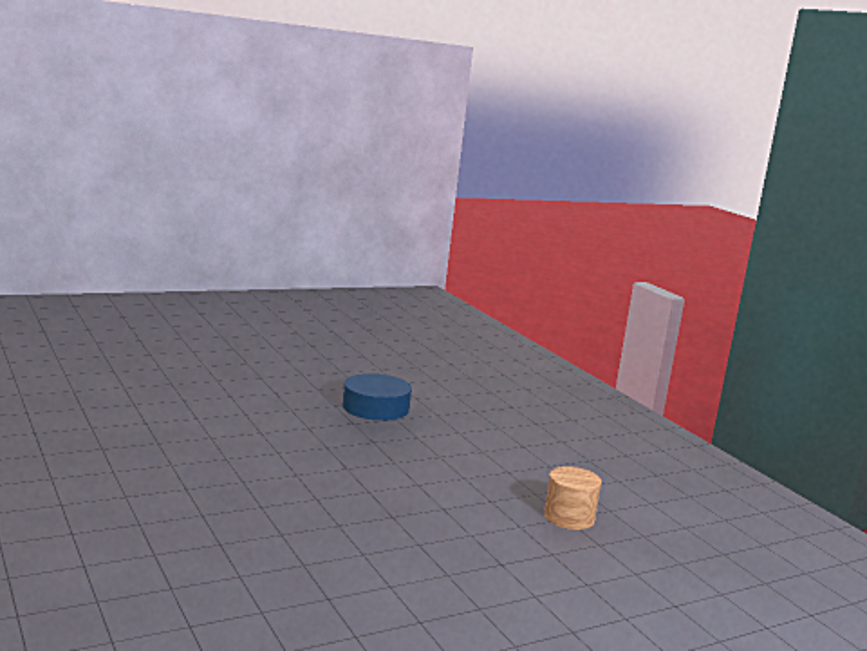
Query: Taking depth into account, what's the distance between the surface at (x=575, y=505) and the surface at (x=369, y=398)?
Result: 8.4 inches
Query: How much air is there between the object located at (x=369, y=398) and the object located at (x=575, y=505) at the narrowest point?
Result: 6.8 inches
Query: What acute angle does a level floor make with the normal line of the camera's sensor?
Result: 17 deg
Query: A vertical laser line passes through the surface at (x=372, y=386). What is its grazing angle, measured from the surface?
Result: 89 deg
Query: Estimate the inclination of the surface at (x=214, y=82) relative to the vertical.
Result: 0 deg
